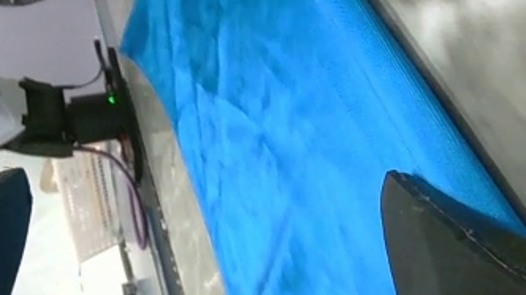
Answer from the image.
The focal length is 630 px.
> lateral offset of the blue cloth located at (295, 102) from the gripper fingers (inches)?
Right 1.1 in.
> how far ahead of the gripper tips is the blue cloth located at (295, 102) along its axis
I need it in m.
Approx. 0.057 m.
